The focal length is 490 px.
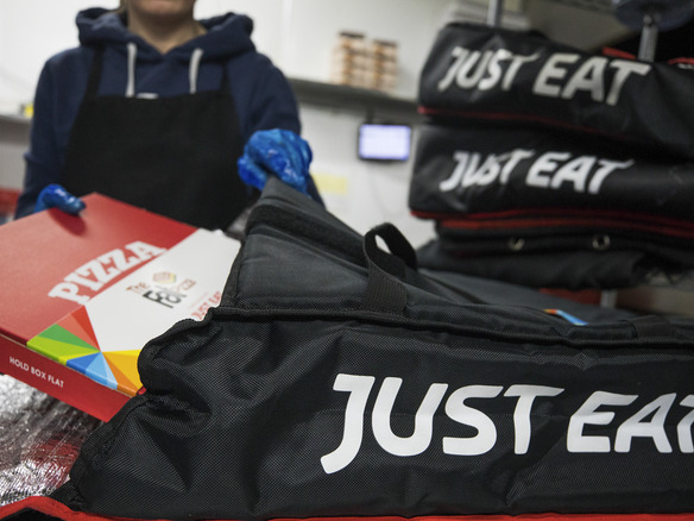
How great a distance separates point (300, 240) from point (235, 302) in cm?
13

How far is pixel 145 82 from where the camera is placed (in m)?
0.92

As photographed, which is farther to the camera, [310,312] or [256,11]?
[256,11]

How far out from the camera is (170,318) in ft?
1.27

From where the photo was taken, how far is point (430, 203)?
84 centimetres

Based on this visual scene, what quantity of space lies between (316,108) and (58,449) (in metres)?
2.52

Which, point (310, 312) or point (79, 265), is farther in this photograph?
point (79, 265)

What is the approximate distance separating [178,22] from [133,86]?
0.15 metres

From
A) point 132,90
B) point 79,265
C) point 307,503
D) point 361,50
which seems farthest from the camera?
point 361,50

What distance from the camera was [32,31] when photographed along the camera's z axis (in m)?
2.16

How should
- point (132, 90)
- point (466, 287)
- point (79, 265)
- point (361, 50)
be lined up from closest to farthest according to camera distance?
point (79, 265) → point (466, 287) → point (132, 90) → point (361, 50)

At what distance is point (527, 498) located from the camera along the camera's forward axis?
0.36 meters

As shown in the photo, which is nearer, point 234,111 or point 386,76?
point 234,111

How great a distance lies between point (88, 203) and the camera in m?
0.55

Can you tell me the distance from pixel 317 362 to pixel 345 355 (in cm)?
2

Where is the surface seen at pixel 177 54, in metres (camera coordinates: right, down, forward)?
(-0.32, -0.39, 0.92)

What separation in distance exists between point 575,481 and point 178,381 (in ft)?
0.96

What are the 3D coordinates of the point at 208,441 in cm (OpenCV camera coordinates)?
(-9, 11, 30)

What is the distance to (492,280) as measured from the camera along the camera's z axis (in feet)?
2.84

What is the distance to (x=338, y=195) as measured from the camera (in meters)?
2.80

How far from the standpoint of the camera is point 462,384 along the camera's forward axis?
13.8 inches

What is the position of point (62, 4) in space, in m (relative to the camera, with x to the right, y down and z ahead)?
(-1.32, -1.19, 2.20)

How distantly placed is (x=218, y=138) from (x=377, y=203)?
6.54 ft
